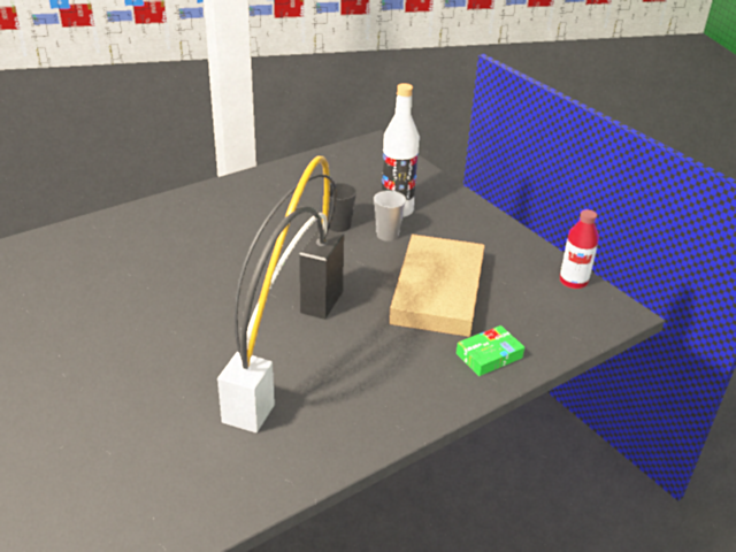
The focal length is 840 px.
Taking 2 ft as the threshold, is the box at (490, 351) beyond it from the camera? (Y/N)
Y

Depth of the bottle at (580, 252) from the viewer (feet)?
5.5 ft

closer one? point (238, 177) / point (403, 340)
Point (403, 340)

